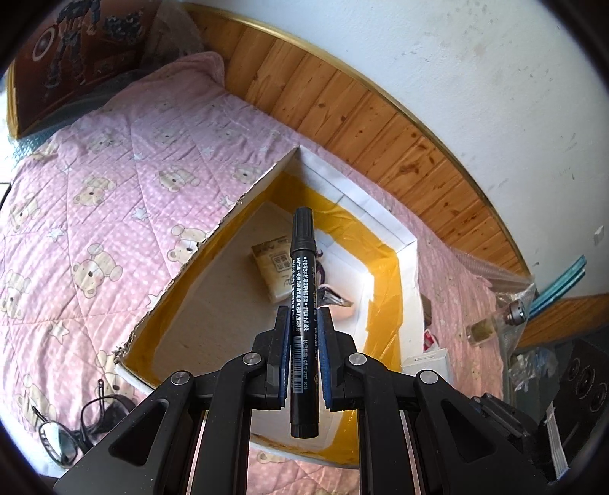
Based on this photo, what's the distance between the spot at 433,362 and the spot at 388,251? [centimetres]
20.6
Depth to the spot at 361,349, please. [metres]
0.291
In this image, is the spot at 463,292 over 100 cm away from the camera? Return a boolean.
False
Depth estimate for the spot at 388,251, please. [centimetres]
35.2
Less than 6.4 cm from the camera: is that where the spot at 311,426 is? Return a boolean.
False
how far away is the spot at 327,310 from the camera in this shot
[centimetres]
11.6
